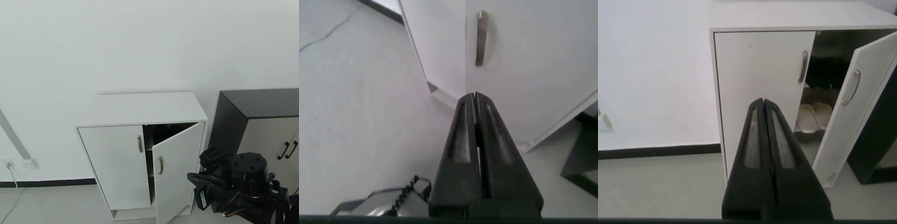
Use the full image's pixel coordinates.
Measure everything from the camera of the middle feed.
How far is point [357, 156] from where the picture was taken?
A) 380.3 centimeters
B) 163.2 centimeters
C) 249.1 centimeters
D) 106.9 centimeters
D
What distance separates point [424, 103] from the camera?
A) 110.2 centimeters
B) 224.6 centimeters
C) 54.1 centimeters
A
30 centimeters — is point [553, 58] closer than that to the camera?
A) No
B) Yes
A
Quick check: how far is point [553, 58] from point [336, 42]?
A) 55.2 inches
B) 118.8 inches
A
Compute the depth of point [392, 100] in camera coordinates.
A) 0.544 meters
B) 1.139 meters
B
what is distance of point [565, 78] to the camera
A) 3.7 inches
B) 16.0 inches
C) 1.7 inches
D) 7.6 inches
B
